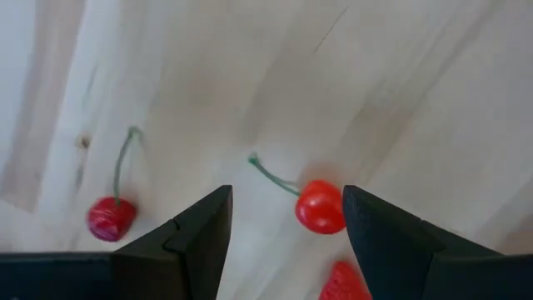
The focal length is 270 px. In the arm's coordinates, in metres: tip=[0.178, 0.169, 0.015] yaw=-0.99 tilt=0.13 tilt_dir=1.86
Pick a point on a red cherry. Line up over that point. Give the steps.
Red cherry: at (321, 207)
Spot straight below the gripper: (296, 174)
Offset right in the image: about 0.012 m
Offset up in the image: about -0.009 m
Image right, in the arm's axes = (cos(yaw), sin(yaw)) = (cos(-0.99), sin(-0.99)) = (0.549, -0.836)
Image up, in the arm's axes = (-sin(yaw), cos(yaw)) = (0.836, 0.549)
Move = offset right * image right + offset up * image up = 0.012 * (0.549, -0.836) + (-0.009) * (0.836, 0.549) = (-0.001, -0.015) m
Goal = tip + move = (0.178, 0.169) + (-0.001, -0.015) = (0.177, 0.154) m
Distance to move = sqrt((-0.001)^2 + (-0.015)^2) = 0.015 m
Already lined up (within 0.02 m)? 0.015 < 0.02, so yes
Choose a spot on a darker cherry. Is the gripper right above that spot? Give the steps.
Darker cherry: at (112, 218)
Spot straight below the gripper: (296, 174)
Offset right in the image: about -0.093 m
Offset up in the image: about -0.024 m
Image right, in the arm's axes = (cos(yaw), sin(yaw)) = (cos(-0.99), sin(-0.99)) = (0.549, -0.836)
Image up, in the arm's axes = (-sin(yaw), cos(yaw)) = (0.836, 0.549)
Move = offset right * image right + offset up * image up = -0.093 * (0.549, -0.836) + (-0.024) * (0.836, 0.549) = (-0.071, 0.065) m
Goal = tip + move = (0.178, 0.169) + (-0.071, 0.065) = (0.107, 0.234) m
Distance to move = sqrt((-0.071)^2 + 0.065^2) = 0.096 m
Lined up (within 0.02 m)? 0.096 >= 0.02, so no
